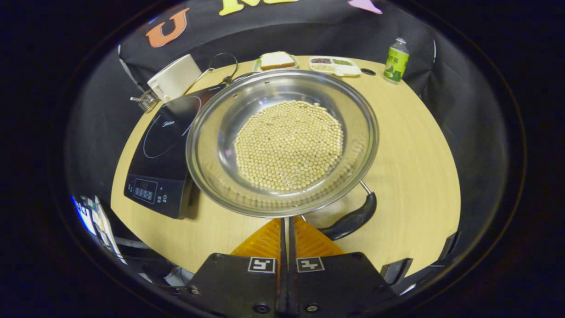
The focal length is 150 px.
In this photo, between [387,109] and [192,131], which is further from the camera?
[387,109]

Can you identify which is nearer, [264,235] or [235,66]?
[264,235]

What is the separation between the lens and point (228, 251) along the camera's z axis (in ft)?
0.567

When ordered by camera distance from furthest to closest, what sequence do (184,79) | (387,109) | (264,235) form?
(184,79), (387,109), (264,235)

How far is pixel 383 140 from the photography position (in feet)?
0.758

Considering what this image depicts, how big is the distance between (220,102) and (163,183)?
18.0 centimetres

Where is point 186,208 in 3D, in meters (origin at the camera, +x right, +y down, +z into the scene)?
(-0.146, 0.084, 0.179)

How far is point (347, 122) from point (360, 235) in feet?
0.584

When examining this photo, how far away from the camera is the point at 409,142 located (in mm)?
217

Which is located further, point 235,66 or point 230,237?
point 235,66

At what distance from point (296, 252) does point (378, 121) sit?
0.305 metres

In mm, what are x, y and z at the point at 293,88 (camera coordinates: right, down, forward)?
(17, -130, 215)

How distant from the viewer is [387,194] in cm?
18.1

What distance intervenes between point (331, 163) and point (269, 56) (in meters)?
0.493

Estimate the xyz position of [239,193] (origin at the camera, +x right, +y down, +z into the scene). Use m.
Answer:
(-0.049, 0.045, 0.159)

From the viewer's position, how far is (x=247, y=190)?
17.2cm

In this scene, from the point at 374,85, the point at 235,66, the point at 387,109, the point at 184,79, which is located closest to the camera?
the point at 387,109

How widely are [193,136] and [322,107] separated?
0.192 m

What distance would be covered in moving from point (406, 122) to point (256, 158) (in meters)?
0.336

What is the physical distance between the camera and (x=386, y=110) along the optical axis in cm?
26.6

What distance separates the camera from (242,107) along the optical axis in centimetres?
22.3

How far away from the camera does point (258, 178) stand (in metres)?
0.183

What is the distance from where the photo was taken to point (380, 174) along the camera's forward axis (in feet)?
0.657
